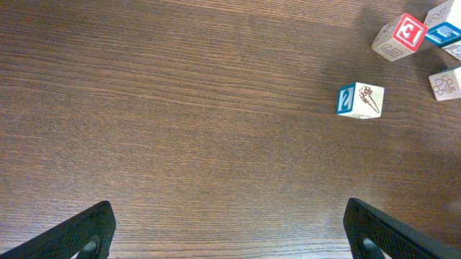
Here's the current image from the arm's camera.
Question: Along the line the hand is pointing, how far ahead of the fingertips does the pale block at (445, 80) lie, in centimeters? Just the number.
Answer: 17.9

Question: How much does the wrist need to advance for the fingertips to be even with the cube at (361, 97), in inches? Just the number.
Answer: 5.8

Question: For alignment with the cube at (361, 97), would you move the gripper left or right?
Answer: right

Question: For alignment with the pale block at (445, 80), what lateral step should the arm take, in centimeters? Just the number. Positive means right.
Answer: 23.3

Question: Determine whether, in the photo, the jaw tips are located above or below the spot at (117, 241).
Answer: above

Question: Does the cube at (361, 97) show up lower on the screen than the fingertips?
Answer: no

